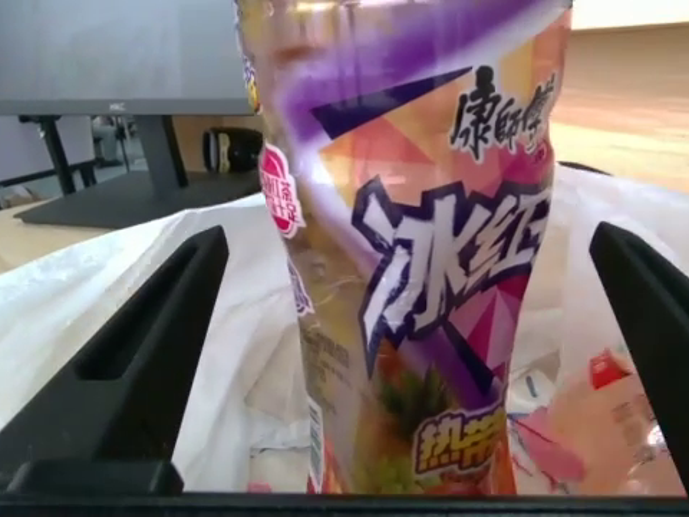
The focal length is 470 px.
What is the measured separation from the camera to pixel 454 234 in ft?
0.23

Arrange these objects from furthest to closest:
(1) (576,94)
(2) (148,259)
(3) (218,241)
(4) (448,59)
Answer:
(1) (576,94)
(2) (148,259)
(3) (218,241)
(4) (448,59)

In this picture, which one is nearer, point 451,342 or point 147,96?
point 451,342

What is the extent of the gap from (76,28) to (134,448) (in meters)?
0.54

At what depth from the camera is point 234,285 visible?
21.0cm

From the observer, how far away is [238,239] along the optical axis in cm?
20.4

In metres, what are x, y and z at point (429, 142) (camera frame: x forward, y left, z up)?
(0.065, -0.012, 0.016)

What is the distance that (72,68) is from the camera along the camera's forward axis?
1.630ft

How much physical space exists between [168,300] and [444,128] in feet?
0.21

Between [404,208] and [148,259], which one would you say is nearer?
[404,208]

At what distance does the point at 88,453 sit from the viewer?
0.213ft

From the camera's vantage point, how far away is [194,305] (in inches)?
4.12

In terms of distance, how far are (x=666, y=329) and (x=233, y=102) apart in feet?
1.39

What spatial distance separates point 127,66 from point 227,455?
429 mm

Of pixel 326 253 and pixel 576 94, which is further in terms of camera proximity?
pixel 576 94

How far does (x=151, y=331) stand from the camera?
88mm

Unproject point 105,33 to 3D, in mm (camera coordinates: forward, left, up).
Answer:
(479, 232, 219)

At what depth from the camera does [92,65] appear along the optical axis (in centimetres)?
49.0

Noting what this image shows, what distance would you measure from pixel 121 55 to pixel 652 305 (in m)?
0.52

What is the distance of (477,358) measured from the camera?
0.08 metres

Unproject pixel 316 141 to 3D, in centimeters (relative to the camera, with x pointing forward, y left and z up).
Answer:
(6.9, 0.4, 1.7)

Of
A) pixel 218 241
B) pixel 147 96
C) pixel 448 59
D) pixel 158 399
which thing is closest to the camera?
pixel 448 59

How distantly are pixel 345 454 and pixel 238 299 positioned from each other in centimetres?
12.4
